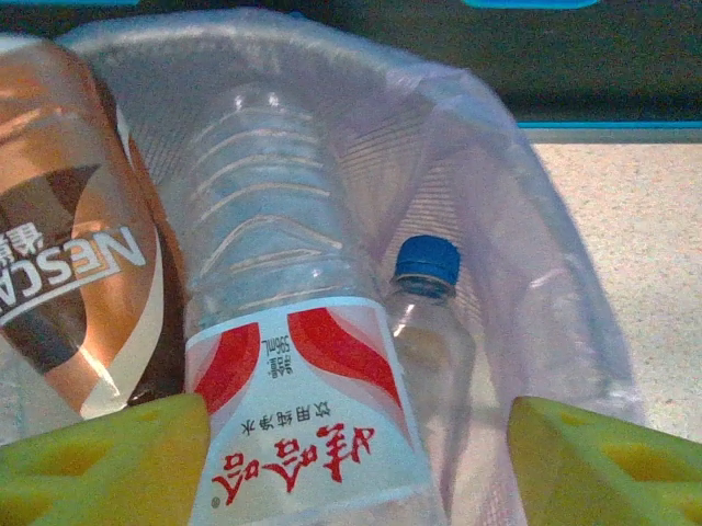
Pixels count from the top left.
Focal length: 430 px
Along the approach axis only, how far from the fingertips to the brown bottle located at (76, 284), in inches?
1.2 in or so.

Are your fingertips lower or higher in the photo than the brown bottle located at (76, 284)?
In the photo, the fingertips appear lower than the brown bottle located at (76, 284).

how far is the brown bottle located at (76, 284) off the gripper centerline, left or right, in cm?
It's 7.5 cm left.

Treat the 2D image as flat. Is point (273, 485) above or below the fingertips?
In the 2D image, point (273, 485) is below the fingertips.

